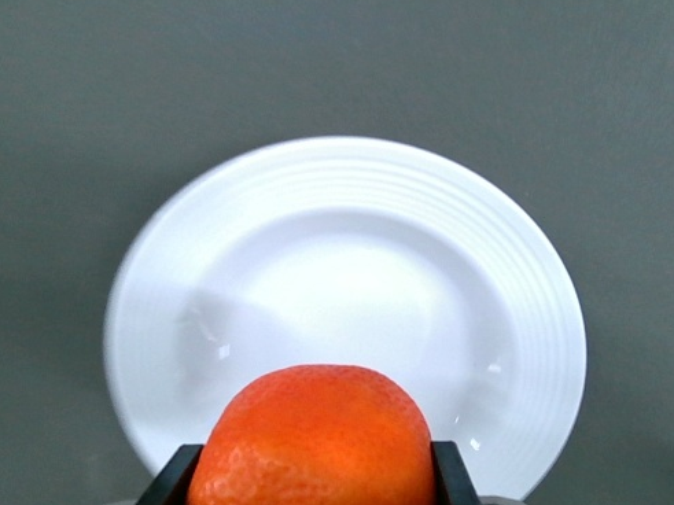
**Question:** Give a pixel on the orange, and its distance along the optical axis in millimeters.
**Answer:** (309, 489), 116 millimeters

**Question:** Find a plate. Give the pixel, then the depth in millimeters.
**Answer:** (350, 295), 258 millimeters

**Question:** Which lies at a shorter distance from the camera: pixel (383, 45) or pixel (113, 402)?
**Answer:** That's pixel (383, 45).

